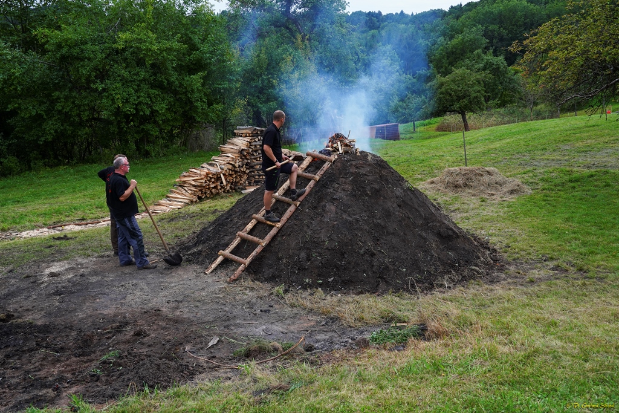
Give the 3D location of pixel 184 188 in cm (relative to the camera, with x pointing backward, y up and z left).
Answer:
(-1434, 55, 389)

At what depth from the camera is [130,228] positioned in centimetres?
795

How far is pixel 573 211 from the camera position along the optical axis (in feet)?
34.2

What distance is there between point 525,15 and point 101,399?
233 feet

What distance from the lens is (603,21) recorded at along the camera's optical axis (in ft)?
35.5

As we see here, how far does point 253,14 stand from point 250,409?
28558mm

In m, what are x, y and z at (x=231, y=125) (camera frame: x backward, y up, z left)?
(-29.48, 5.19, 5.01)

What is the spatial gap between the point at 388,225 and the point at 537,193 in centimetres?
701

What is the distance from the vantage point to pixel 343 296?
634 centimetres

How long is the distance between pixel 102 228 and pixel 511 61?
58.9 m

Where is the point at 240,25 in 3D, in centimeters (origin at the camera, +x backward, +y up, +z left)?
(-2927, 1153, 436)

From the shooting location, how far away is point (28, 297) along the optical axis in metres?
6.89

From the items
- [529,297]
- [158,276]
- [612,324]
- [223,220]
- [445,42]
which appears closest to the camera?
[612,324]

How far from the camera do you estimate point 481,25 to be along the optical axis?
65.3m

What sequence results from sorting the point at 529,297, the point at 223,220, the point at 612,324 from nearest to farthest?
the point at 612,324, the point at 529,297, the point at 223,220

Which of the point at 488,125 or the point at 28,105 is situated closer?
the point at 28,105

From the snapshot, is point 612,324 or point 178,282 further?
point 178,282

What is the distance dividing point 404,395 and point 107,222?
35.3 feet

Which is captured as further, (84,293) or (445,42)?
(445,42)

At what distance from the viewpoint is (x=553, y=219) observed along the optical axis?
32.7ft

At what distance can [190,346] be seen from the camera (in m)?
5.00

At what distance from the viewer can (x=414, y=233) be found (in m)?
7.50

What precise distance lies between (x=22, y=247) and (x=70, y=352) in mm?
6281
